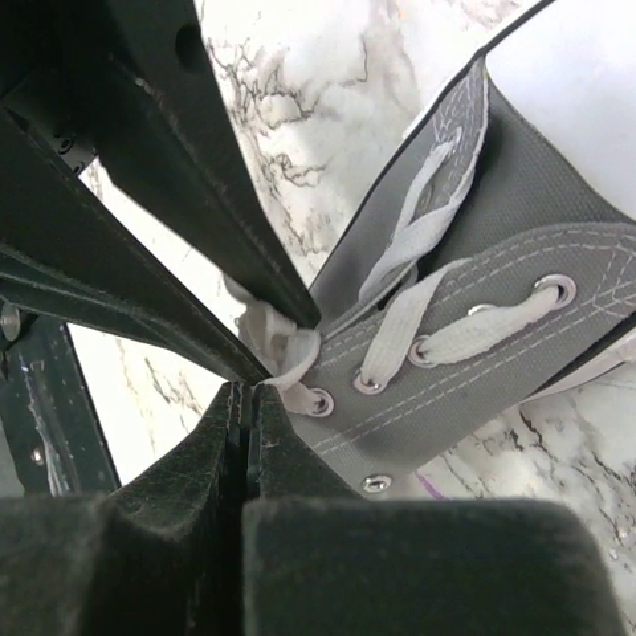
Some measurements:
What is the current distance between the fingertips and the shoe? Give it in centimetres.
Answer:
9.6
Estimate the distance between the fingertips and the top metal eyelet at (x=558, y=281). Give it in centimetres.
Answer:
7.7
